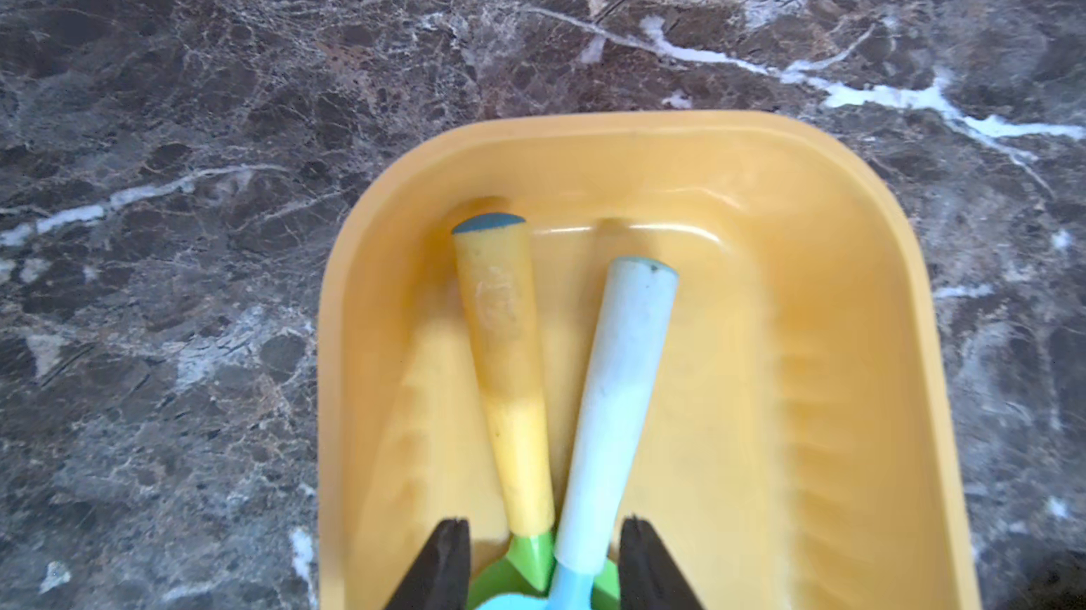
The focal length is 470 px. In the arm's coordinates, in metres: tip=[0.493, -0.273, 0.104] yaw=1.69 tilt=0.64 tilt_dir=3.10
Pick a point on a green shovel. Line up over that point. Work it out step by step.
Green shovel: at (504, 354)
Where the gripper would land: (520, 469)
Gap right in the image ≈ -0.007 m
Gap up in the image ≈ 0.036 m
Image right, in the arm's axes = (cos(yaw), sin(yaw)) = (cos(1.69), sin(1.69)) = (-0.119, 0.993)
Image up, in the arm's axes = (-sin(yaw), cos(yaw)) = (-0.993, -0.119)
Move = gap right × image right + gap up × image up = -0.007 × (-0.119, 0.993) + 0.036 × (-0.993, -0.119) = (-0.035, -0.011) m
New position = tip + move = (0.493, -0.273) + (-0.035, -0.011) = (0.458, -0.284) m
Length of the move = √((-0.035)² + (-0.011)²) = 0.037 m
Lined up before the move (within 0.02 m)? 0.037 ≥ 0.02, so no
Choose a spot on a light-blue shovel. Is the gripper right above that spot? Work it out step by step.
Light-blue shovel: at (617, 382)
Where the gripper would land: (520, 469)
Gap right in the image ≈ 0.031 m
Gap up in the image ≈ 0.027 m
Image right, in the arm's axes = (cos(yaw), sin(yaw)) = (cos(1.69), sin(1.69)) = (-0.119, 0.993)
Image up, in the arm's axes = (-sin(yaw), cos(yaw)) = (-0.993, -0.119)
Move = gap right × image right + gap up × image up = 0.031 × (-0.119, 0.993) + 0.027 × (-0.993, -0.119) = (-0.030, 0.028) m
New position = tip + move = (0.493, -0.273) + (-0.030, 0.028) = (0.463, -0.245) m
Length of the move = √((-0.030)² + 0.028²) = 0.041 m
Lined up (within 0.02 m)? 0.041 ≥ 0.02, so no
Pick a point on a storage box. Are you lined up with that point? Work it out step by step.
Storage box: at (613, 130)
Where the gripper would land: (520, 469)
Gap right in the image ≈ 0.022 m
Gap up in the image ≈ 0.093 m
Image right, in the arm's axes = (cos(yaw), sin(yaw)) = (cos(1.69), sin(1.69)) = (-0.119, 0.993)
Image up, in the arm's axes = (-sin(yaw), cos(yaw)) = (-0.993, -0.119)
Move = gap right × image right + gap up × image up = 0.022 × (-0.119, 0.993) + 0.093 × (-0.993, -0.119) = (-0.095, 0.011) m
New position = tip + move = (0.493, -0.273) + (-0.095, 0.011) = (0.398, -0.262) m
Length of the move = √((-0.095)² + 0.011²) = 0.096 m
Lined up (within 0.02 m)? 0.096 ≥ 0.02, so no
